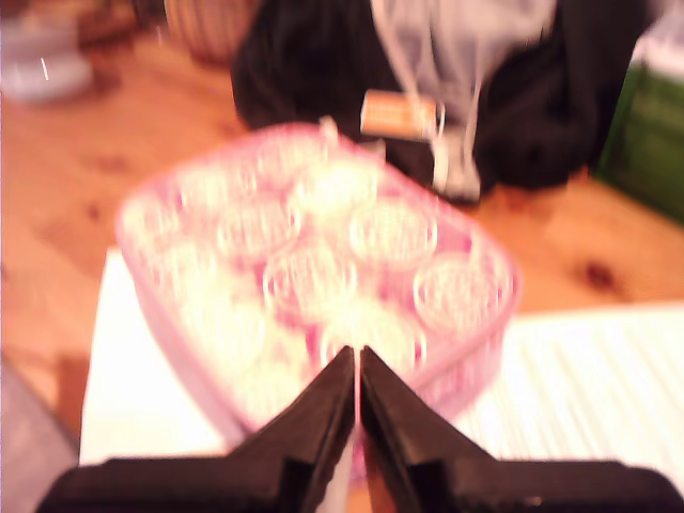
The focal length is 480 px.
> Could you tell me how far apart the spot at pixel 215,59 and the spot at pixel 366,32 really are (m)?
0.281 m.
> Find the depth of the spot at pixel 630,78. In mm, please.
425 mm.
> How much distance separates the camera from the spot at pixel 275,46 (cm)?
57.4 cm.
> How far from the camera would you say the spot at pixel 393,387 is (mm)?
104 mm.
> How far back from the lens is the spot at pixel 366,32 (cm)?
55.9 cm.
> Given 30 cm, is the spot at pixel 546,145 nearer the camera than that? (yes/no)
No.
